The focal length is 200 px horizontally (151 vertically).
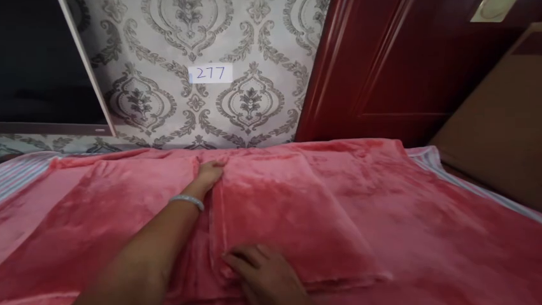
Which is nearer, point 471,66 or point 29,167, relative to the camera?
point 29,167

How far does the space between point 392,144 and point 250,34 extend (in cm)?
69.7

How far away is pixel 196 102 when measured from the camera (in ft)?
1.963

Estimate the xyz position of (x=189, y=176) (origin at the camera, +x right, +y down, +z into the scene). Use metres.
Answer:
(-0.213, 0.084, 0.517)

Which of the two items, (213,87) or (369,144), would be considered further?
(369,144)

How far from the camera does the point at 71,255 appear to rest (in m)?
0.311

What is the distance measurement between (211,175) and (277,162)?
208mm

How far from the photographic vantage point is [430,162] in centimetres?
86.7

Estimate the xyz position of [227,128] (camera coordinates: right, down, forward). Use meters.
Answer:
(-0.154, -0.110, 0.697)

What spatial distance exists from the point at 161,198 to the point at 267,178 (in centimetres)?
25.6

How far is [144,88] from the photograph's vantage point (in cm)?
52.5

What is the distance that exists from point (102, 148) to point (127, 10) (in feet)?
1.893

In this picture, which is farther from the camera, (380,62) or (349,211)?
(380,62)

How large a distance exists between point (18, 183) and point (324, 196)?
0.797 m

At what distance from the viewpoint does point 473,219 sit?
1.978ft

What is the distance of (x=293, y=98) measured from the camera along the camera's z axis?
679 millimetres

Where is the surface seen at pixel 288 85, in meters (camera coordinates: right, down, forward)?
(0.053, -0.277, 0.639)

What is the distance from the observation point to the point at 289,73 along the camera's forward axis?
60.9 centimetres

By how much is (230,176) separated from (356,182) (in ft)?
1.162

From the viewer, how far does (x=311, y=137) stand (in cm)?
80.0

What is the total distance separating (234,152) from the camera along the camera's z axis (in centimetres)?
69.9
